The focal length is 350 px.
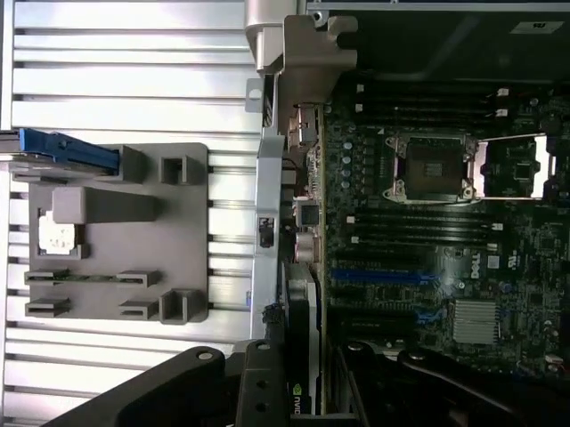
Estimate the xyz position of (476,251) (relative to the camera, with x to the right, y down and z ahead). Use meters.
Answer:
(0.204, 0.035, 0.369)

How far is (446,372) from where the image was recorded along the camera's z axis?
96 millimetres

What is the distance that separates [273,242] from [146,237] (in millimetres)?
236

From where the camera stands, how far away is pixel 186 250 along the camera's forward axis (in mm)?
408

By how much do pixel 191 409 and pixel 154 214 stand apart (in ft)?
1.130

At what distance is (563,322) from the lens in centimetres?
36.3

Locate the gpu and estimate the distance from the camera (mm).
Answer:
(301, 307), 133 mm

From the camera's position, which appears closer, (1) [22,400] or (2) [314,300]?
(2) [314,300]

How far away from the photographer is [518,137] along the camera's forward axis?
34.6 centimetres

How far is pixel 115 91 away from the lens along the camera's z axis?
41.5 centimetres

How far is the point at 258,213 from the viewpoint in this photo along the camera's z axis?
0.235 meters

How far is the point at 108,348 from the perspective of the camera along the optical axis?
420 millimetres

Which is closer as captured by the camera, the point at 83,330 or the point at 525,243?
the point at 525,243

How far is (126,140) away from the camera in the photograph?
1.370ft

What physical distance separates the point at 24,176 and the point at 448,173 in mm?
454

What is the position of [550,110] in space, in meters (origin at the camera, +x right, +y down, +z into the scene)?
(0.277, -0.112, 0.360)

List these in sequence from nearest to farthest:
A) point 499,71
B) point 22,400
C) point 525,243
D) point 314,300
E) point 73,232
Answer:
point 314,300 < point 499,71 < point 525,243 < point 73,232 < point 22,400

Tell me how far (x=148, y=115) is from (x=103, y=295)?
22.1 centimetres
